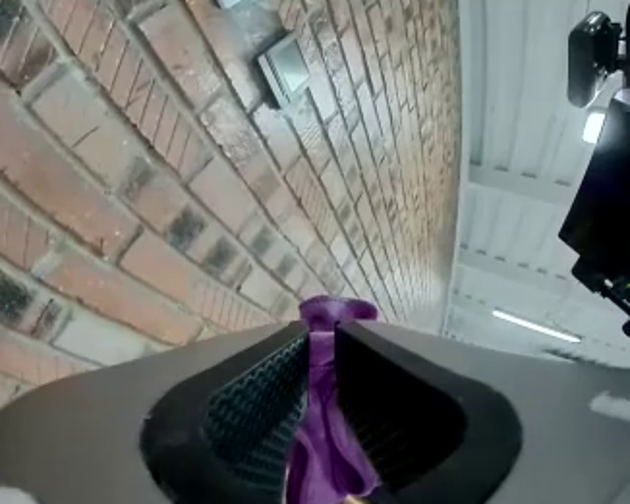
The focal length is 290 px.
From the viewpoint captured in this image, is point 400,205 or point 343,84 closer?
point 343,84

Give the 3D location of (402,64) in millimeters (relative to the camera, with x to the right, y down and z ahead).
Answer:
(237, -477, 634)

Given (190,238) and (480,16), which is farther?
(480,16)

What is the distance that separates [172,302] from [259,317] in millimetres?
199

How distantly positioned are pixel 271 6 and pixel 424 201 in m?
1.037

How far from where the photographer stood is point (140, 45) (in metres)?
0.211

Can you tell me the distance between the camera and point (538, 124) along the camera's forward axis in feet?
4.760

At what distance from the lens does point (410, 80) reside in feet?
2.307

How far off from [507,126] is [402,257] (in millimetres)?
1286

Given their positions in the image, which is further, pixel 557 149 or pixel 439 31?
pixel 557 149

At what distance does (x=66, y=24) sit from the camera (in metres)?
0.153

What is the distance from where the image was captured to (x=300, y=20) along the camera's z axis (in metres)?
0.340

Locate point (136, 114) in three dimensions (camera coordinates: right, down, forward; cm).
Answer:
(-18.6, -13.0, 24.6)

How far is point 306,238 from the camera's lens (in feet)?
1.887

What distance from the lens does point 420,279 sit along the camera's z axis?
1.651 m

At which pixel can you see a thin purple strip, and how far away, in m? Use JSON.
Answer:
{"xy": [319, 433], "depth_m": 0.198}

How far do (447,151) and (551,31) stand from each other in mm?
877

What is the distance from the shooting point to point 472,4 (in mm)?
1052
